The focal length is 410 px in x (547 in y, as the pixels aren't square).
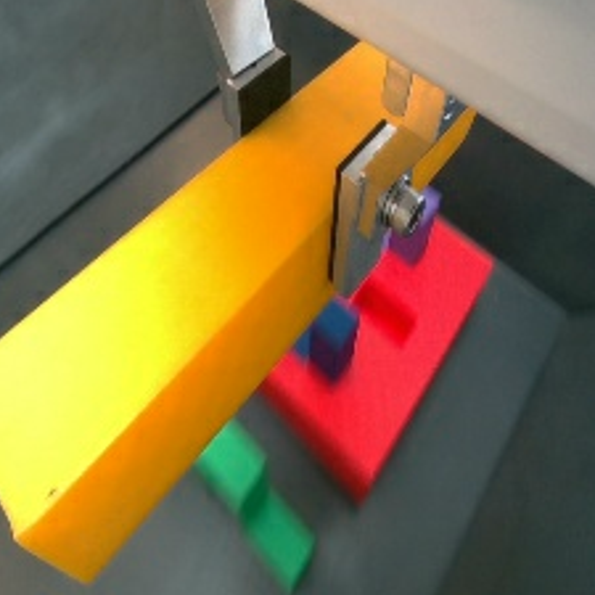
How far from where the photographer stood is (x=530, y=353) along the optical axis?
456 millimetres

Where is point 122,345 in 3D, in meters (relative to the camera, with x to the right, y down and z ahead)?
(-0.047, 0.010, 0.109)

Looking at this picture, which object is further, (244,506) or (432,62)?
(244,506)

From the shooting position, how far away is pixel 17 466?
0.094 meters

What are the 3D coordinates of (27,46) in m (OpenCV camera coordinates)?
(-0.337, -0.235, 0.505)

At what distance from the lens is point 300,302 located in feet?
0.484

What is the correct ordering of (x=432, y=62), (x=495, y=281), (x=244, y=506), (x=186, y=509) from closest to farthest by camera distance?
(x=432, y=62) < (x=244, y=506) < (x=186, y=509) < (x=495, y=281)

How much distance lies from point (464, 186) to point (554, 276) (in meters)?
0.124

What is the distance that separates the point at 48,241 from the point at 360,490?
0.440 meters

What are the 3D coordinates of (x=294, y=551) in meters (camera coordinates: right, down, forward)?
(-0.002, 0.152, 0.323)

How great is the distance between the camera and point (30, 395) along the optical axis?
102 mm

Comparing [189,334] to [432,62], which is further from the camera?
[189,334]

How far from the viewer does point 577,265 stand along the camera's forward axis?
446 millimetres

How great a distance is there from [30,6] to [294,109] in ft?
1.728

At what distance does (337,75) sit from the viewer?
6.85 inches

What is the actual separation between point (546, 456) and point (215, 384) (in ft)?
1.183

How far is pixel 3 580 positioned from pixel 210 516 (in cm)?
18.3

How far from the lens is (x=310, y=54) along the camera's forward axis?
1.867 ft

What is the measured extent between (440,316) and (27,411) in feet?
1.223

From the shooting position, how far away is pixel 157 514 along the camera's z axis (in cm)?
37.4

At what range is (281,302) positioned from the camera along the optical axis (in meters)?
0.136

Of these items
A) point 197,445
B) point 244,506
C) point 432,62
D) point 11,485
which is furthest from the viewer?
point 244,506

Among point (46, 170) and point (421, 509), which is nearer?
point (421, 509)
